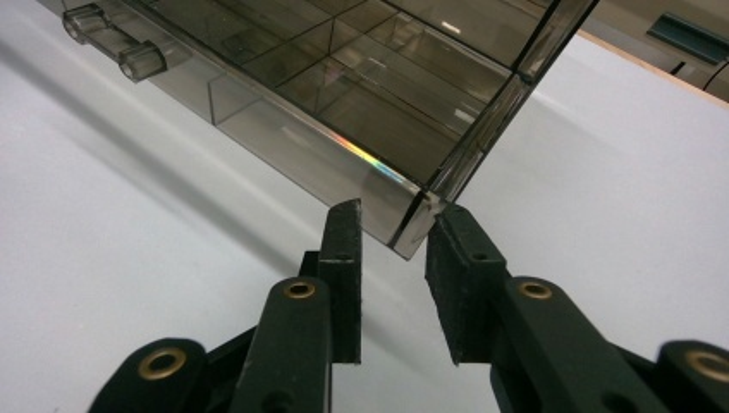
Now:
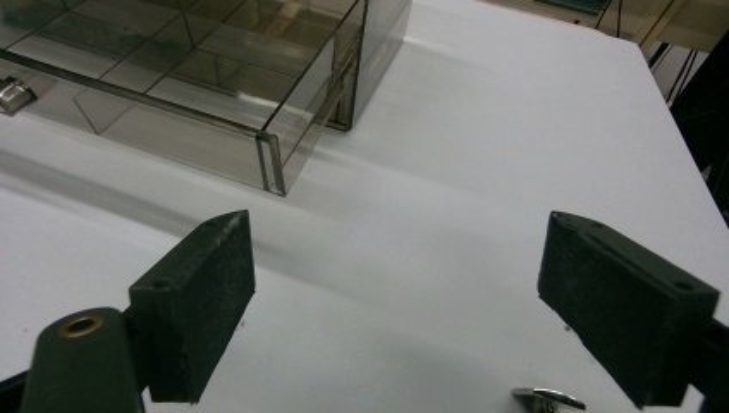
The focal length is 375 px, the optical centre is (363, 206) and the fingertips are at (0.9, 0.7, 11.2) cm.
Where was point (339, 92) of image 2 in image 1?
[471, 166]
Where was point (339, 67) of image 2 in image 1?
[482, 145]
